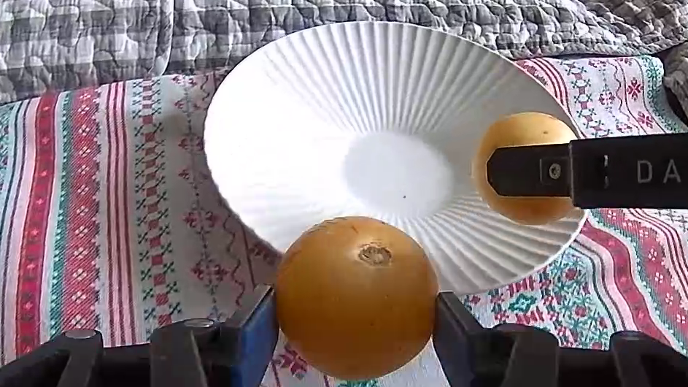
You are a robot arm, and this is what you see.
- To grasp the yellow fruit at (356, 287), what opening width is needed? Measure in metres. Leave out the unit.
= 0.042
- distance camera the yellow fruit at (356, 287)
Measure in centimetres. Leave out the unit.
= 13.4
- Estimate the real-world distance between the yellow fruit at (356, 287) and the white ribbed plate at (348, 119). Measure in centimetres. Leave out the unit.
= 20.2
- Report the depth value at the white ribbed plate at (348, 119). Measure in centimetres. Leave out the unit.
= 32.7
